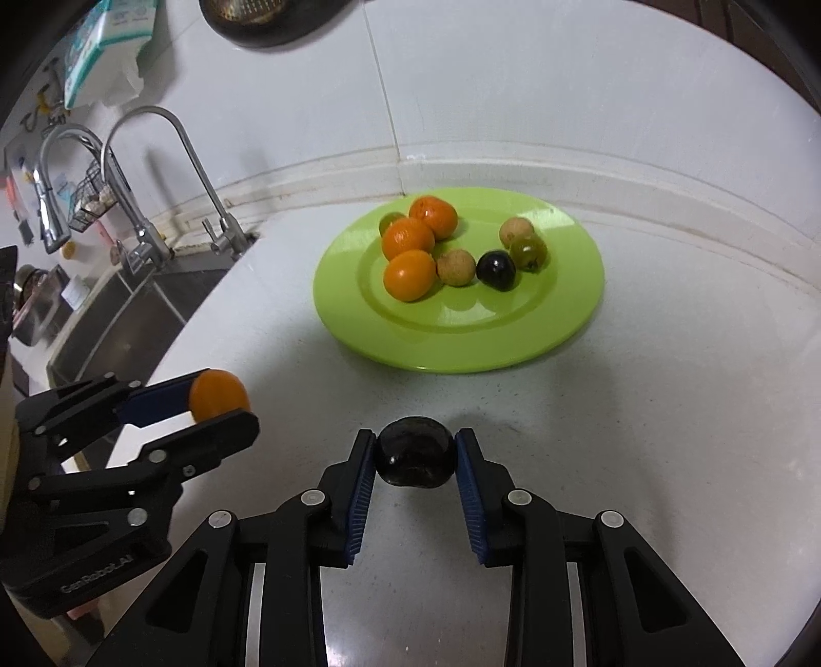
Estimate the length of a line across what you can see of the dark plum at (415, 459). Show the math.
True span ≈ 2.6 cm
Edge pixels: (415, 416), (415, 487)
Apparent span = 487 - 416 = 71 px
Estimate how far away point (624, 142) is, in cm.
21.1
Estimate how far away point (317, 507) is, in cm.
7.2
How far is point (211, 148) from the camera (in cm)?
33.8
